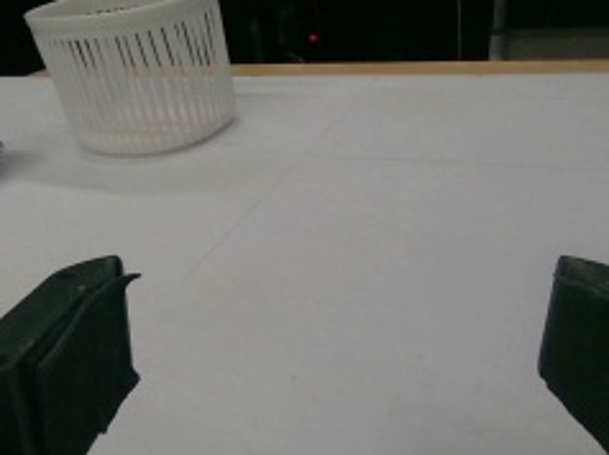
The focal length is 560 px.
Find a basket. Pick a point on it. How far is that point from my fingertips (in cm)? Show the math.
Where the fingertips would meet: at (334, 305), depth ≈ 11.2 cm
Basket: at (131, 44), depth ≈ 33.4 cm
Ahead = object depth − fingertip depth = 33.4 − 11.2 = 22.2 cm
Right of the fingertips ≈ -10.5 cm
Down from the fingertips ≈ -14.4 cm
Straight-line distance = √(ahead² + right² + down²) = √(22.2² + (-10.5)² + (-14.4)²) = 28.5 cm
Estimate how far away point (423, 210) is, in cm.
27.5
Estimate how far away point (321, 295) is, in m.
0.233
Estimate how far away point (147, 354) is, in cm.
21.8
